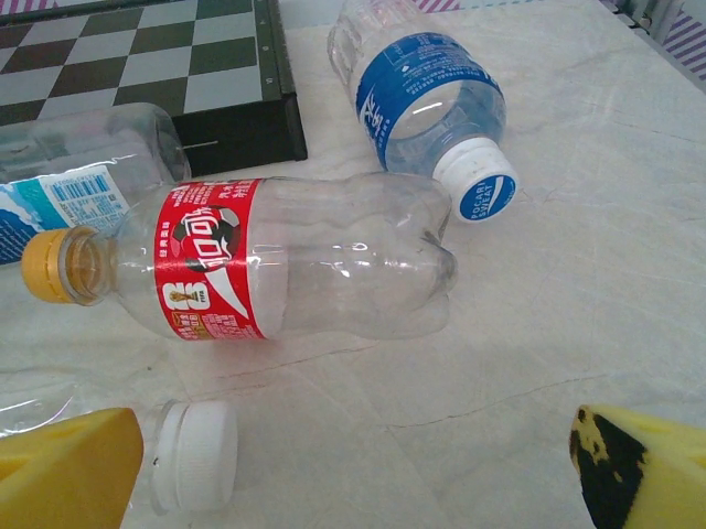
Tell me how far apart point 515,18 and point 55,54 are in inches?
13.40

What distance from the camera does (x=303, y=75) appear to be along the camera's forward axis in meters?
0.32

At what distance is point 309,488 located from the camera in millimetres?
143

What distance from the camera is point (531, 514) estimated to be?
13.4cm

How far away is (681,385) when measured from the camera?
15.5 centimetres

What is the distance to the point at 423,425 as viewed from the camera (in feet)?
0.50

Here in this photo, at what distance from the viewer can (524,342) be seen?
17.1cm

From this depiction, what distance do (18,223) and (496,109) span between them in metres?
0.22

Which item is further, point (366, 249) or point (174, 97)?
point (174, 97)

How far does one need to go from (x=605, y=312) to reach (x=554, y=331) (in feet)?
0.08

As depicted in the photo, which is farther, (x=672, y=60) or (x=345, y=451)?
(x=672, y=60)

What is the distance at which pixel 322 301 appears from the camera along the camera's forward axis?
0.14m

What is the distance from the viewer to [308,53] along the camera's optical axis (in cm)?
33.8

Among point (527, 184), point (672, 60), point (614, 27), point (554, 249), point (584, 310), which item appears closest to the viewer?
point (584, 310)

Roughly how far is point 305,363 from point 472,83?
137 mm

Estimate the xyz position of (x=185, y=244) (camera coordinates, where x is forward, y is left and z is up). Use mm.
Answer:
(138, 52, 7)

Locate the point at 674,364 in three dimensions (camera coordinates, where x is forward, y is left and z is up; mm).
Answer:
(160, -122, -37)

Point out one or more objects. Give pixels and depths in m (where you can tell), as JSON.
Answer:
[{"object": "blue-labelled bottle", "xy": [430, 110], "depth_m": 0.185}, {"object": "clear red-labelled bottle", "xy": [287, 271]}, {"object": "white cap", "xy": [196, 454], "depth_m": 0.123}]
